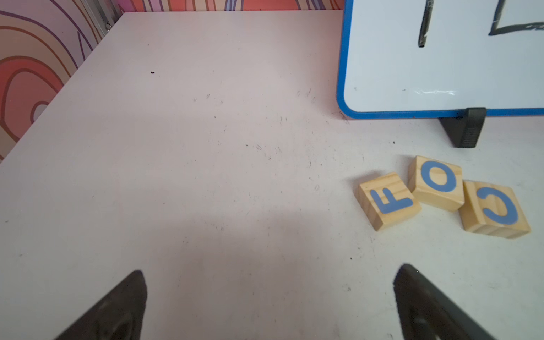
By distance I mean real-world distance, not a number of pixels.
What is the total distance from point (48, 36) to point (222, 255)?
0.366m

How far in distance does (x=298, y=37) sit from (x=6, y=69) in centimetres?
34.4

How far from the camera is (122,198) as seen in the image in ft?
0.598

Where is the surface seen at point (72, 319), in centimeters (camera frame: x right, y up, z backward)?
(-11.8, -8.3, -14.2)

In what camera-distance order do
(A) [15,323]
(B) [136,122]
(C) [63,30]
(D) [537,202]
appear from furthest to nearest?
(C) [63,30], (B) [136,122], (D) [537,202], (A) [15,323]

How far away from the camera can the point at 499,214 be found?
163mm

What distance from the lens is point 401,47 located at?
176 millimetres

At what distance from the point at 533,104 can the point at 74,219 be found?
366 millimetres

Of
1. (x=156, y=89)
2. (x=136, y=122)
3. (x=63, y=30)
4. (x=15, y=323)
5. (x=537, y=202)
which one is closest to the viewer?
(x=15, y=323)

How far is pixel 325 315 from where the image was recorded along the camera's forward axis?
0.478ft

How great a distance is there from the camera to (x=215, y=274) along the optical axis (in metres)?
0.156

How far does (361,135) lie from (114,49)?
0.319m

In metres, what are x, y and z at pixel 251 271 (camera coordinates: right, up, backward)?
(-0.014, -0.060, -0.157)

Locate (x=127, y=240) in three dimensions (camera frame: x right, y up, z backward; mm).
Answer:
(-101, -46, -166)

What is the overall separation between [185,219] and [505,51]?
0.865 ft

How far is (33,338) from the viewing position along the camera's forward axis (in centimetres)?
13.8

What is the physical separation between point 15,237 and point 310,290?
0.687 feet

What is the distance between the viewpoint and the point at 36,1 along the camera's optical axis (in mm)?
269

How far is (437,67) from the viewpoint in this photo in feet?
0.603

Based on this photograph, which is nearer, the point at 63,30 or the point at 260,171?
the point at 260,171

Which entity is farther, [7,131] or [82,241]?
[7,131]

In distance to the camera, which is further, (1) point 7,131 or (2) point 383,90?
(1) point 7,131

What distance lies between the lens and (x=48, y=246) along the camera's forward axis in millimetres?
164
